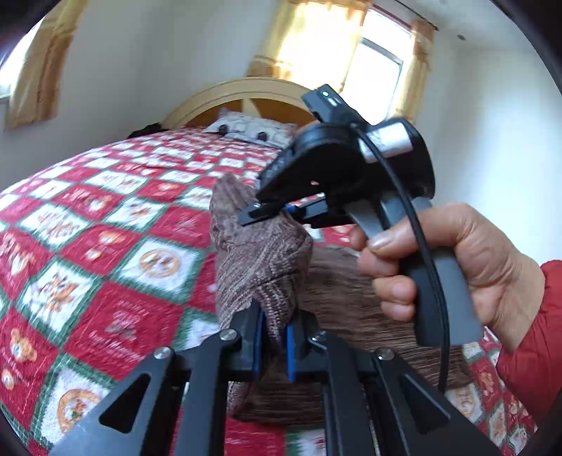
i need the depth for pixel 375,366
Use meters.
0.061
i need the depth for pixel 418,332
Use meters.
0.086
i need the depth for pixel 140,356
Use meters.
0.130
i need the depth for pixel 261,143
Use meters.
1.288
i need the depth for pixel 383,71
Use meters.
1.333
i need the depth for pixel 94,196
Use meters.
0.291
